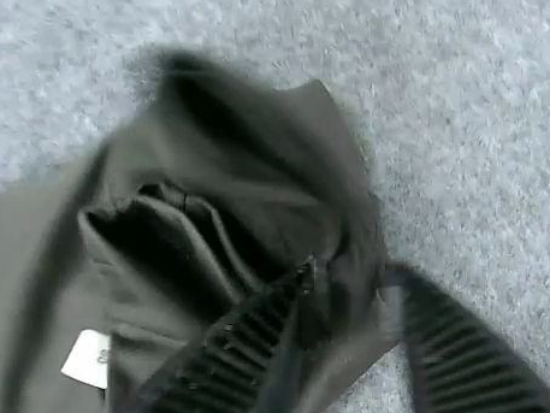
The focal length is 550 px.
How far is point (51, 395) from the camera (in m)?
0.197
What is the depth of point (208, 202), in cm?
19.4
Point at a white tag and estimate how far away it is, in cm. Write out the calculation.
Location: (84, 365)
Edges: (82, 382), (99, 333)
Span in the image = sqrt((99 - 82)^2 + (382 - 333)^2) = 52 px
Real span: about 1.8 cm
Depth = focal length * real span / span in the image = 550 * 1.8 / 52 = 19.0 cm
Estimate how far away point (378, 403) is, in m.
0.228
